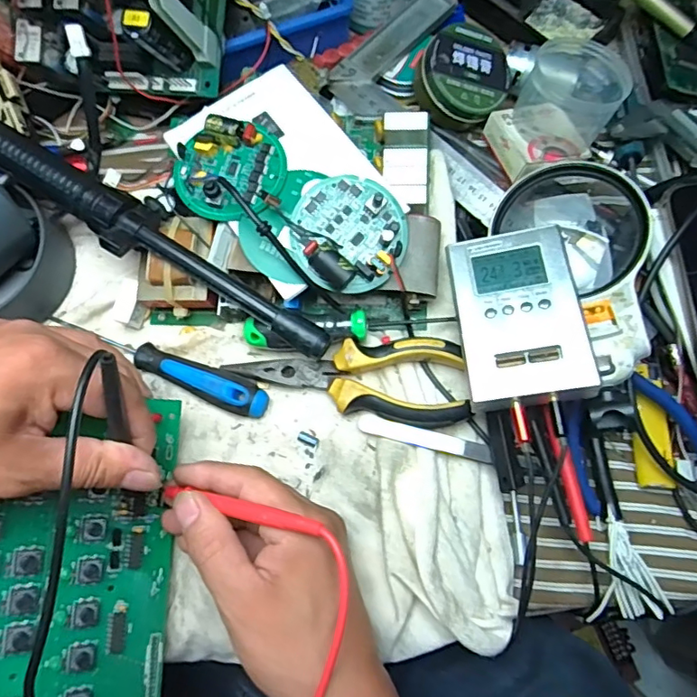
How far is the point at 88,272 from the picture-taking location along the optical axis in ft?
1.270

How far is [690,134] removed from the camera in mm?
369

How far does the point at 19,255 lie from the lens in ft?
1.160

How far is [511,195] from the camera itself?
1.198 ft

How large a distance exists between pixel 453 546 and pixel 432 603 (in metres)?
0.034

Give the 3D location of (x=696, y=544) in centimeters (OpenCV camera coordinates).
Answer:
(21.2, 12.0, 32.7)

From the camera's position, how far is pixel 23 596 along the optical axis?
26.9 cm

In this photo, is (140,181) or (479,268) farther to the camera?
(140,181)

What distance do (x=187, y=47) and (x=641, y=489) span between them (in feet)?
1.327

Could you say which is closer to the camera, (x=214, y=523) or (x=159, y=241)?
(x=214, y=523)

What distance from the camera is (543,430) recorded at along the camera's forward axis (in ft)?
1.049

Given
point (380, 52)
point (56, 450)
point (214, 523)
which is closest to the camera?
point (56, 450)

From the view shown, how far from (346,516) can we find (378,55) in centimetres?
33.2

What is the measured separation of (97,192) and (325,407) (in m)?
0.193

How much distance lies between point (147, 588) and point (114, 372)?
0.483ft

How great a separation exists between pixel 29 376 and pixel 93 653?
0.165 metres

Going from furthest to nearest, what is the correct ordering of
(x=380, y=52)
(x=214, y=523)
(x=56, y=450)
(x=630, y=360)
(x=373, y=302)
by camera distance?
1. (x=380, y=52)
2. (x=373, y=302)
3. (x=630, y=360)
4. (x=214, y=523)
5. (x=56, y=450)

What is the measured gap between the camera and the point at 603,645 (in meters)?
0.782

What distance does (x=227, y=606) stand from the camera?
0.828 feet

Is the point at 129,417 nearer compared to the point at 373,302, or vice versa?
the point at 129,417

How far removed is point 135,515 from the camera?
30.6cm

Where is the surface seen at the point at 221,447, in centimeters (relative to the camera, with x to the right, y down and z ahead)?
(-8.1, 6.3, 34.4)

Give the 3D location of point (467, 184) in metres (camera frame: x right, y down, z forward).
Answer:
(0.085, -0.117, 0.382)
